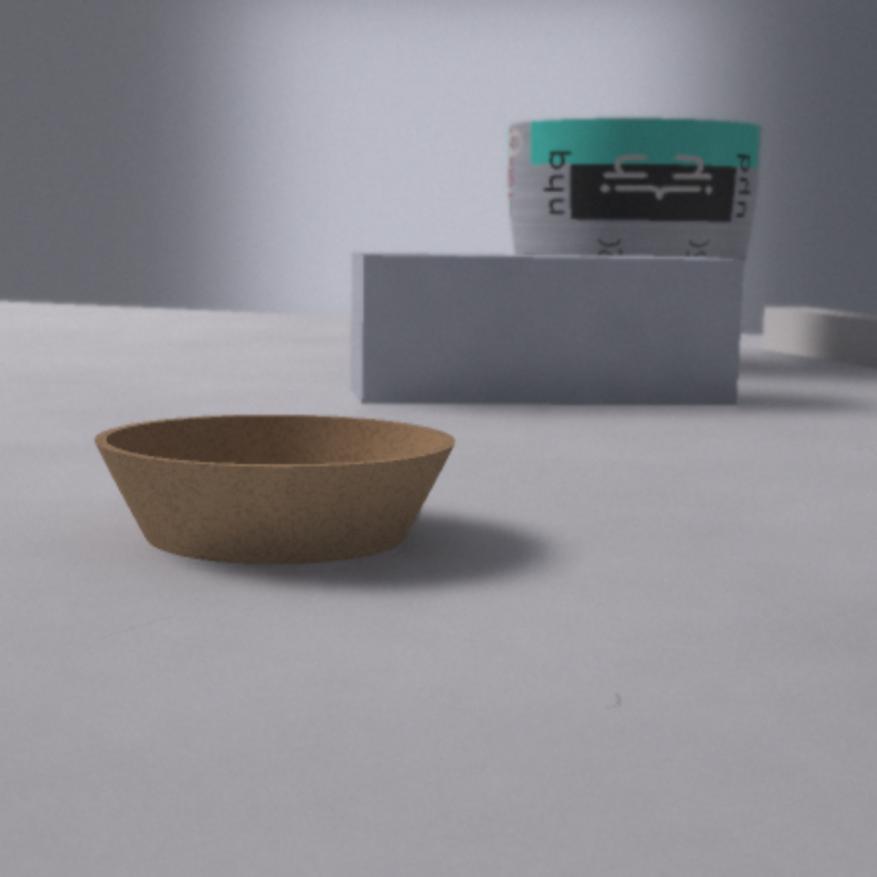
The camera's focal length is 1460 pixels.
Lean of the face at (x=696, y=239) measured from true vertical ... 9°
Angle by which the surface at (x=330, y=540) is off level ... 63°
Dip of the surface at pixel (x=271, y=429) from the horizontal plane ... 65°
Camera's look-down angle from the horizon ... 8°
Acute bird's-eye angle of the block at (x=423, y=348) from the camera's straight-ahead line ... 82°
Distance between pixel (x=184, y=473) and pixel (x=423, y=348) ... 8.6 in
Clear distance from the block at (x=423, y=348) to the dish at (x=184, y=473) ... 6.2 in
